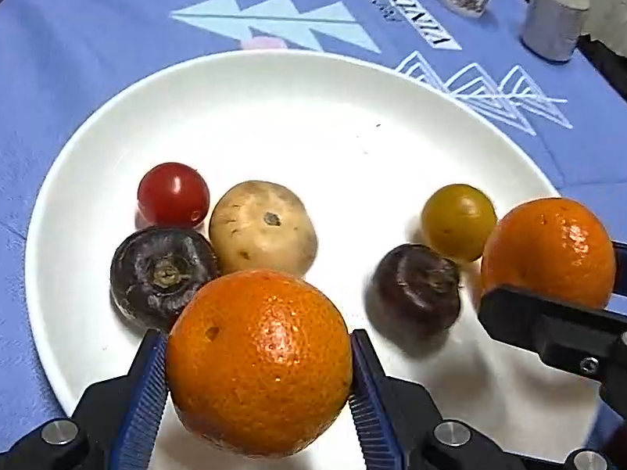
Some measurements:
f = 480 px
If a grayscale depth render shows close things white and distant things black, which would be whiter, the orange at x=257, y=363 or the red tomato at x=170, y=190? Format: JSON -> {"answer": "the orange"}
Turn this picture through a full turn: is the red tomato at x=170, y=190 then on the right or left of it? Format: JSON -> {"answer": "left"}
